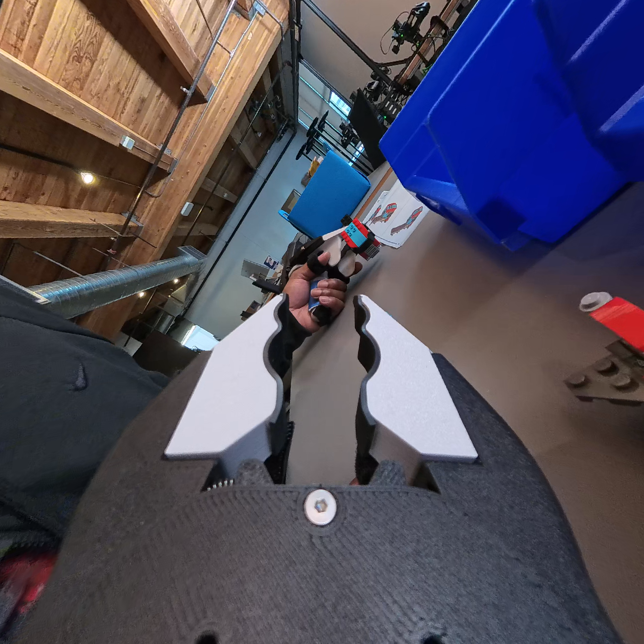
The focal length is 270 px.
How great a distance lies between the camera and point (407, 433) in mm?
68

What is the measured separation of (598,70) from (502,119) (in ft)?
0.100

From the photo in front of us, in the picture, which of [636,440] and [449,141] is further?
[449,141]

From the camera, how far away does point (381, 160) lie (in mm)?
1574

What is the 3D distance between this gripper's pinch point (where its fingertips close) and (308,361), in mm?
295

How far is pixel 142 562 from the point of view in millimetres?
43

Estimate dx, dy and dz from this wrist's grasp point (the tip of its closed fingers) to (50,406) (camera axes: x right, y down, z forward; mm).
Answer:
(-230, 86, 77)

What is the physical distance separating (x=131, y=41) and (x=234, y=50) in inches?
66.30

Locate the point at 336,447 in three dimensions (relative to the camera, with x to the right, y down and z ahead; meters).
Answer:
(0.013, 0.106, 0.227)

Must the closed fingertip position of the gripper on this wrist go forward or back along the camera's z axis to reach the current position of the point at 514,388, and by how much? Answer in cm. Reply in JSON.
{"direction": "back", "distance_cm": 2.5}

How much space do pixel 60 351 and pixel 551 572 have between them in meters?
0.391

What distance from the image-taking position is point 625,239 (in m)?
0.124

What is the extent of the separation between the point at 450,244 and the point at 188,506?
0.906ft

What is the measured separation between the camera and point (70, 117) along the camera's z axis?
8.118 ft

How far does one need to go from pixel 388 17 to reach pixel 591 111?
4.554m

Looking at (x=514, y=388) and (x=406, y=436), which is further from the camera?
(x=514, y=388)

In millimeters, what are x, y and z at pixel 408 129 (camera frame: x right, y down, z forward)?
(92, -205, 288)

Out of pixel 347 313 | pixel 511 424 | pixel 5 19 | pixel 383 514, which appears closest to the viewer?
pixel 383 514

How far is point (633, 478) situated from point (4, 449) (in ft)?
1.102

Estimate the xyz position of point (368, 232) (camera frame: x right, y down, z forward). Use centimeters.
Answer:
(6.6, -12.5, 38.0)

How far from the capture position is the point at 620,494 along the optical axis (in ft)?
0.270

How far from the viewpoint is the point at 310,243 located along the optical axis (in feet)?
1.460

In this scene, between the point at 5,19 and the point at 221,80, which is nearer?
the point at 5,19

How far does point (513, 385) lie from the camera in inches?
5.11

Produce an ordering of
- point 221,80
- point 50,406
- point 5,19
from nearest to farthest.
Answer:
1. point 50,406
2. point 5,19
3. point 221,80

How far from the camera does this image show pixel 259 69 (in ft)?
13.659

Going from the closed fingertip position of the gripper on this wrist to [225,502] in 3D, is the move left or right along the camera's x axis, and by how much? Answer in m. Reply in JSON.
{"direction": "left", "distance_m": 0.017}
